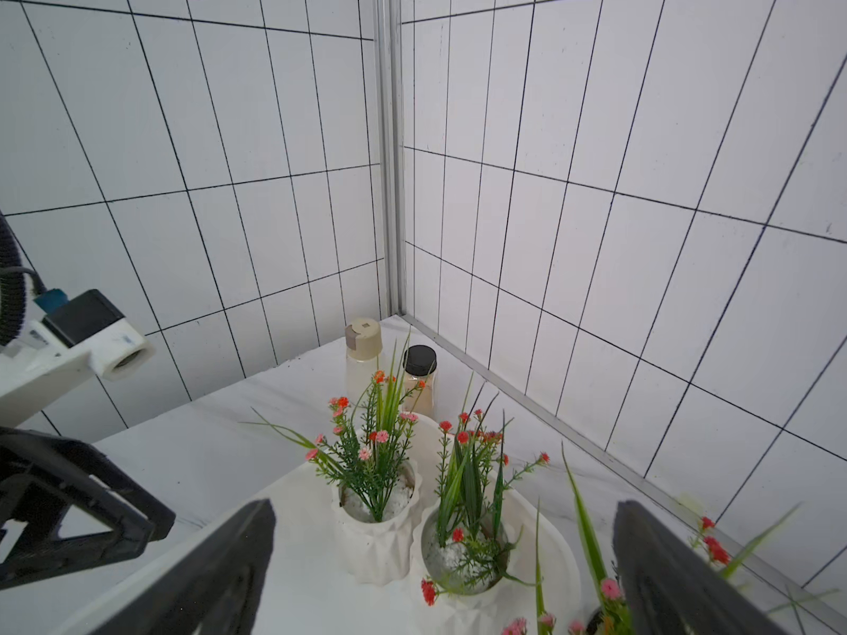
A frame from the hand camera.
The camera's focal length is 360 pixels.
[request] What planar nudge makes the fingers point straight at the pot at (460, 577)? Answer in a sentence.
[reply] The end effector points straight at the pot at (460, 577) after shifting 1 cm to the right and 20 cm down.
[request] how far ahead of the gripper tips is the pot at (460, 577) along its axis
Answer in a sentence.
[reply] Along the tool axis, the pot at (460, 577) sits beyond the tool tip by 10 cm.
